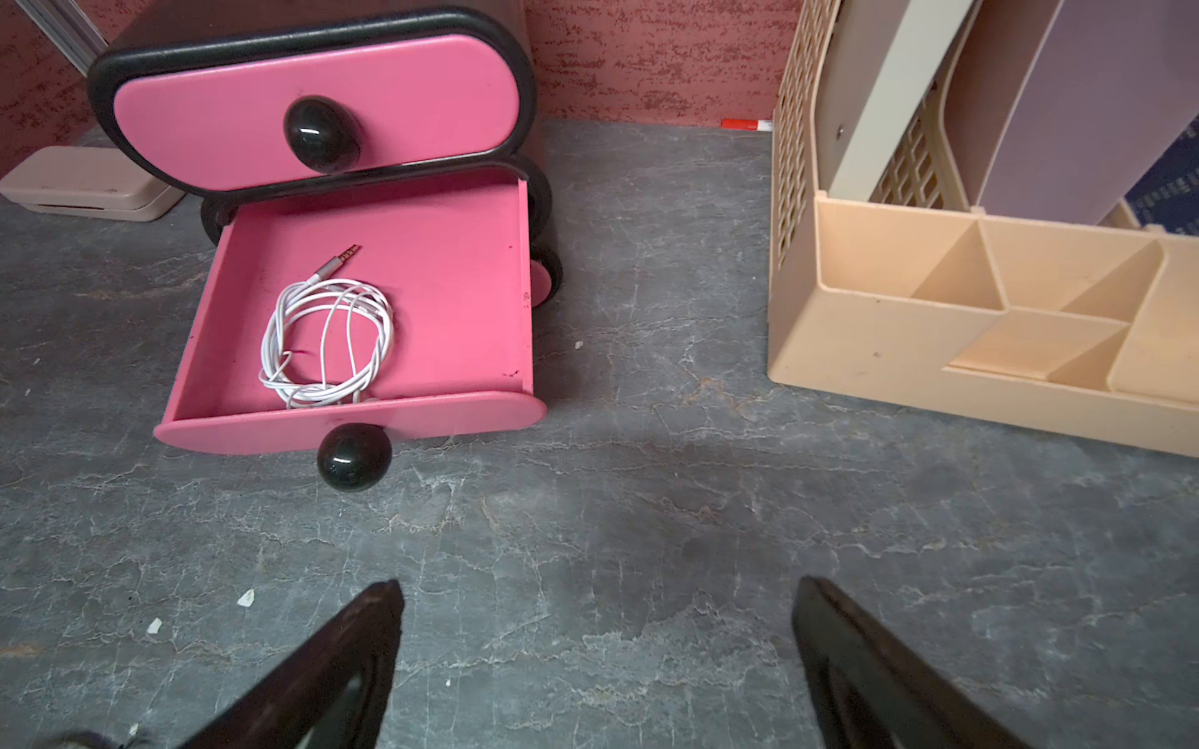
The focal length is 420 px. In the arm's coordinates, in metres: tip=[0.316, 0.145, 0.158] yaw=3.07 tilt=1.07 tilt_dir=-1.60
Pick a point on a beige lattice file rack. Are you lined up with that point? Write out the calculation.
Beige lattice file rack: pixel (980, 308)
Going straight down, the gripper lands at: (613, 646)
Offset right in the image ≈ 0.177 m
Offset up in the image ≈ 0.121 m
Image right, in the arm's axes = (cos(yaw), sin(yaw)) = (cos(3.07), sin(3.07)) = (-0.997, 0.072)
Image up, in the arm's axes = (-sin(yaw), cos(yaw)) = (-0.072, -0.997)
Move = offset right × image right + offset up × image up = 0.177 × (-0.997, 0.072) + 0.121 × (-0.072, -0.997) = (-0.185, -0.108) m
Target = tip + move = (0.316, 0.145) + (-0.185, -0.108) = (0.131, 0.037) m
Length of the move = √((-0.185)² + (-0.108)²) = 0.214 m
Lined up (within 0.02 m)? 0.214 ≥ 0.02, so no
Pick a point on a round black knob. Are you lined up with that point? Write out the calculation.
Round black knob: pixel (356, 448)
Going straight down, the gripper lands at: (613, 646)
Offset right in the image ≈ -0.111 m
Offset up in the image ≈ 0.064 m
Image right, in the arm's axes = (cos(yaw), sin(yaw)) = (cos(3.07), sin(3.07)) = (-0.997, 0.072)
Image up, in the arm's axes = (-sin(yaw), cos(yaw)) = (-0.072, -0.997)
Move = offset right × image right + offset up × image up = -0.111 × (-0.997, 0.072) + 0.064 × (-0.072, -0.997) = (0.106, -0.072) m
Target = tip + move = (0.316, 0.145) + (0.106, -0.072) = (0.422, 0.073) m
Length of the move = √(0.106² + (-0.072)²) = 0.128 m
Lined up (within 0.02 m)? 0.128 ≥ 0.02, so no
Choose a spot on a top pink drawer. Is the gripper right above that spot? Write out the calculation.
Top pink drawer: pixel (431, 97)
Going straight down, the gripper lands at: (613, 646)
Offset right in the image ≈ -0.077 m
Offset up in the image ≈ 0.197 m
Image right, in the arm's axes = (cos(yaw), sin(yaw)) = (cos(3.07), sin(3.07)) = (-0.997, 0.072)
Image up, in the arm's axes = (-sin(yaw), cos(yaw)) = (-0.072, -0.997)
Move = offset right × image right + offset up × image up = -0.077 × (-0.997, 0.072) + 0.197 × (-0.072, -0.997) = (0.063, -0.202) m
Target = tip + move = (0.316, 0.145) + (0.063, -0.202) = (0.379, -0.057) m
Length of the move = √(0.063² + (-0.202)²) = 0.212 m
Lined up (within 0.02 m)? 0.212 ≥ 0.02, so no
